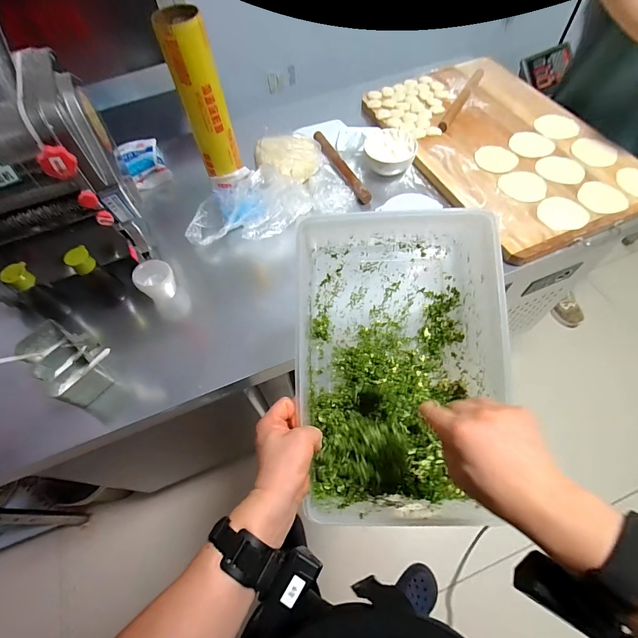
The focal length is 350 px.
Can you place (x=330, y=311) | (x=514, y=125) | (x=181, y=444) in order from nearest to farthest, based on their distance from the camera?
(x=330, y=311)
(x=514, y=125)
(x=181, y=444)

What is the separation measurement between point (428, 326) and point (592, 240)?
0.488 m

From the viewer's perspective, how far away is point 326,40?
1195mm

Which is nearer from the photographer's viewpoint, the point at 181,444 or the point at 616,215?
the point at 616,215

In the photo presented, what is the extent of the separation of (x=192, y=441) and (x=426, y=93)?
47.47 inches

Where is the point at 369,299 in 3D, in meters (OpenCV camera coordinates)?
(0.075, -0.029, 0.528)

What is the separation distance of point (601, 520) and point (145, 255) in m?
0.821

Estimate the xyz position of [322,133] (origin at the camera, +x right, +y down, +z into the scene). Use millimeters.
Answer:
(8, -491, 940)

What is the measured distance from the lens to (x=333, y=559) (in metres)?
1.146

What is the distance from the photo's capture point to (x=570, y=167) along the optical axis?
2.665ft

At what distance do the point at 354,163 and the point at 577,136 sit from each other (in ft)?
1.702

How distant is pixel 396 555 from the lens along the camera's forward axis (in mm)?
1138

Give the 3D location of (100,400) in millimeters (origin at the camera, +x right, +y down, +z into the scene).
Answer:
(-406, 150, 644)

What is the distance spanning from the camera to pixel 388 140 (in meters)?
0.878

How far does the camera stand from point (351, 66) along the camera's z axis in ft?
4.052

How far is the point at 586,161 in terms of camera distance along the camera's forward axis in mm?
815

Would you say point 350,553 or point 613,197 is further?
point 350,553

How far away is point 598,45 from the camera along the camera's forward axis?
857 mm

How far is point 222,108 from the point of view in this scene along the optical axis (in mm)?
714

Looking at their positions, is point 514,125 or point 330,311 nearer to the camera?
point 330,311

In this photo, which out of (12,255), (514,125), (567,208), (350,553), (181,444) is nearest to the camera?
(12,255)

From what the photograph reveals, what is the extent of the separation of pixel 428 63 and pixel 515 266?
982 mm

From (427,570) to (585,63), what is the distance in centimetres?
145.3
